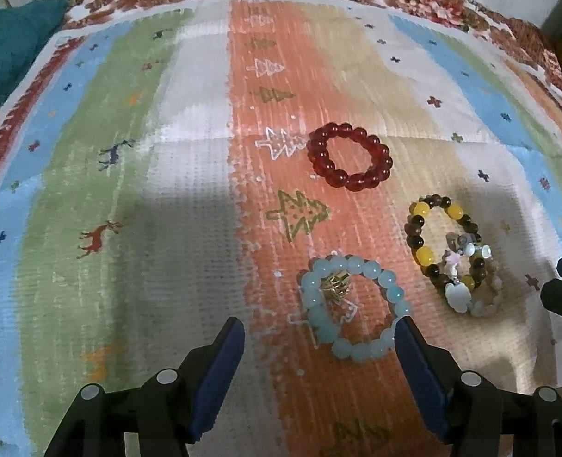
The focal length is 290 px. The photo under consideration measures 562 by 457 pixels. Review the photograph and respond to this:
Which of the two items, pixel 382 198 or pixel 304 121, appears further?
pixel 304 121

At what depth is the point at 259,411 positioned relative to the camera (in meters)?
0.126

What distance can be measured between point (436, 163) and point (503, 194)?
0.272ft

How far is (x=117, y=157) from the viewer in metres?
0.206

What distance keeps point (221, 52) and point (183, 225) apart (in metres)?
0.245

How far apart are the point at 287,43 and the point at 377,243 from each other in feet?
0.980

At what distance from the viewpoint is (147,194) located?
0.189 m

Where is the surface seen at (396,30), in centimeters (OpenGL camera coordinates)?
(19.6, 37.6, -40.5)

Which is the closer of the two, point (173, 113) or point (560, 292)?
point (560, 292)

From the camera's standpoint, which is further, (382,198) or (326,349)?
(382,198)

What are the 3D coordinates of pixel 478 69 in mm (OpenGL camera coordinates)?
(368, 326, -391)

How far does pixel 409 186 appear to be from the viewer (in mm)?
213

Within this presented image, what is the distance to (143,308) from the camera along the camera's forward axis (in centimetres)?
15.0

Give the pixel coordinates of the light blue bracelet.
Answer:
(351, 310)

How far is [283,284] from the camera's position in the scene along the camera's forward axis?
0.540 feet

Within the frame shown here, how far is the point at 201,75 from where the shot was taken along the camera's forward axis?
0.882 feet

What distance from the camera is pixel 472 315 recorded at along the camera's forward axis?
0.159m

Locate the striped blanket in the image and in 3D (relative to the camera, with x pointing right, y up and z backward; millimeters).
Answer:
(129, 206), at (-109, 18, -184)

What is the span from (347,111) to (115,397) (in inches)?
10.79
